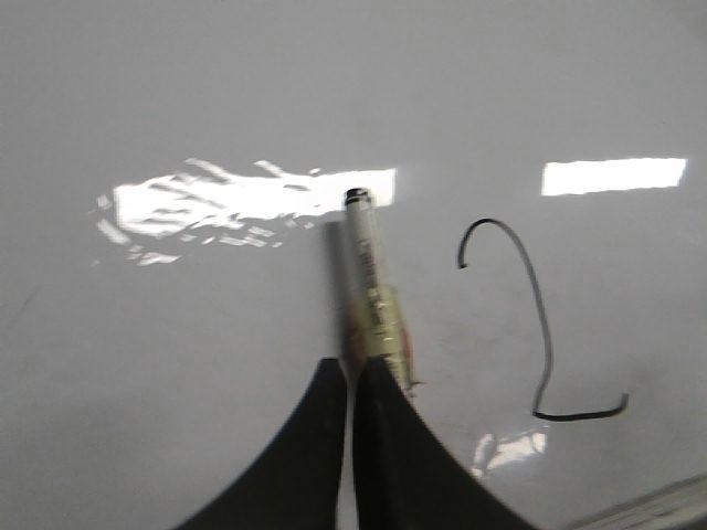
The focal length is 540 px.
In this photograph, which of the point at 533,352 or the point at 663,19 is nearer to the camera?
the point at 533,352

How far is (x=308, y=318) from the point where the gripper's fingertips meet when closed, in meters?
0.129

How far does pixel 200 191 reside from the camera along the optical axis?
246mm

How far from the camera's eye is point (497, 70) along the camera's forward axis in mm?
377

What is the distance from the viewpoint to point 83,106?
0.239m

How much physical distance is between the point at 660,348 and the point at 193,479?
0.282 meters

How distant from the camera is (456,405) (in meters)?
0.259

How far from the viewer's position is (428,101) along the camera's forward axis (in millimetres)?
334

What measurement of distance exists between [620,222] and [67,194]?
33.0 centimetres

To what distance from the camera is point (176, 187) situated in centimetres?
24.2

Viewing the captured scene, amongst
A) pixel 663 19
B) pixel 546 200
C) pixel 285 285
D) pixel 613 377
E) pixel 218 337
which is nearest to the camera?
pixel 218 337

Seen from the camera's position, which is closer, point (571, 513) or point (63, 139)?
point (63, 139)

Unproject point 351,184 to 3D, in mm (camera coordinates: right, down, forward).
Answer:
(-1, -30, 283)

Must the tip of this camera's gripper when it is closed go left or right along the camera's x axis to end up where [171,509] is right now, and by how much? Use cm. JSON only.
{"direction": "left", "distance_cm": 6.4}

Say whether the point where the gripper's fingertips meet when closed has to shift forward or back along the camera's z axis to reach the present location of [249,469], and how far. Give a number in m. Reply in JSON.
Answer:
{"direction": "back", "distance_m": 0.042}

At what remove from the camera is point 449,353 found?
0.268m

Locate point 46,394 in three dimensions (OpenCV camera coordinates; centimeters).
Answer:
(-10.8, 5.3, 19.3)

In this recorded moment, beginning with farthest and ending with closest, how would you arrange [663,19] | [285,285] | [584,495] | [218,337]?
[663,19] > [584,495] > [285,285] > [218,337]

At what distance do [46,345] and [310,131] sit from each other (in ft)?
0.513

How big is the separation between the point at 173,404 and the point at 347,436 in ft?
0.441

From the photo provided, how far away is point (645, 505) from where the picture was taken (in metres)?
0.283

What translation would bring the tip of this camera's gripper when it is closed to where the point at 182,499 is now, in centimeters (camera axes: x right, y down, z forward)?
(-6.1, 5.9, 8.1)

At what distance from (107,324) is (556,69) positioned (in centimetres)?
35.6

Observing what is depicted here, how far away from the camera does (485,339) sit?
0.281 metres

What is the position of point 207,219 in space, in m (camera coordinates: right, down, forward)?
(-0.065, -0.011, 0.242)

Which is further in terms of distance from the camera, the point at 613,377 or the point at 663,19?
the point at 663,19

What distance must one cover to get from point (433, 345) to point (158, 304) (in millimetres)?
129
